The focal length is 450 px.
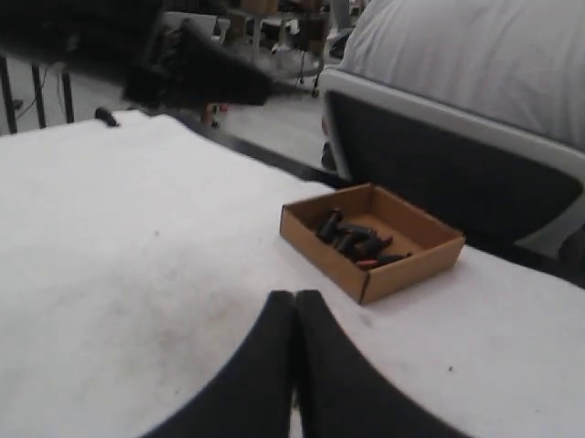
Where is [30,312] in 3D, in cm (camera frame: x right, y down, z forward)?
(-21.3, 9.2, 36.5)

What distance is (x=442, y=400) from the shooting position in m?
0.34

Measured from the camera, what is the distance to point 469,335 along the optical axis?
0.40 metres

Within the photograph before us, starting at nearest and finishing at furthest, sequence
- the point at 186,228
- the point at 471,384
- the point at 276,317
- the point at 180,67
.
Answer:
the point at 276,317
the point at 180,67
the point at 471,384
the point at 186,228

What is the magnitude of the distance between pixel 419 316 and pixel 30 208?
420mm

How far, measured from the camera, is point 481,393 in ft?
1.15

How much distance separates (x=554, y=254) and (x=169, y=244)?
44.8cm

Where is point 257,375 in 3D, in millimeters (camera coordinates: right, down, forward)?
(-6, 30, 76)

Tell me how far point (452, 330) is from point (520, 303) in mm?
97

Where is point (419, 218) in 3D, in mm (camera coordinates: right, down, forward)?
(147, 23, 525)

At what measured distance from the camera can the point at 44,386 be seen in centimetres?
31.1

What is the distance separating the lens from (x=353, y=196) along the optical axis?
561mm

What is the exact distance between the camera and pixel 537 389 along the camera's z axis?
360 mm

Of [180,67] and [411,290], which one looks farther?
[411,290]

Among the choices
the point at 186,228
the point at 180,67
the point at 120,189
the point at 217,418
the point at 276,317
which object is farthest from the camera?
the point at 120,189

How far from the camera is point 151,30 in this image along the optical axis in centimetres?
26.1

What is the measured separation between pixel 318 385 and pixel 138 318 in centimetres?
33.6

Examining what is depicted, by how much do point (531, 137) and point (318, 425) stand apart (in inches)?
21.06

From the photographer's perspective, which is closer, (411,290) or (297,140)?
(411,290)

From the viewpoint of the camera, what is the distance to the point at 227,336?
0.37 meters

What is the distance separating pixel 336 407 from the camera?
0.07 meters

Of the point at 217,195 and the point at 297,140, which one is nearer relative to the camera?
the point at 217,195

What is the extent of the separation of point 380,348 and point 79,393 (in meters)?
0.23
